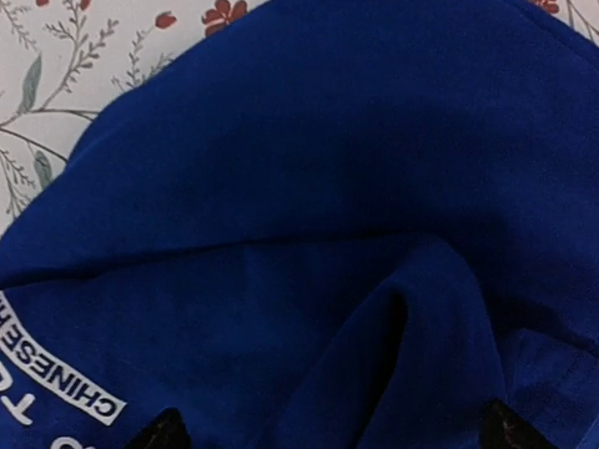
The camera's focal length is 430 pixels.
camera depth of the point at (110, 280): 12.4cm
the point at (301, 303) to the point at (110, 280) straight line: 6.0cm
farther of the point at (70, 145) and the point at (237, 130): the point at (70, 145)
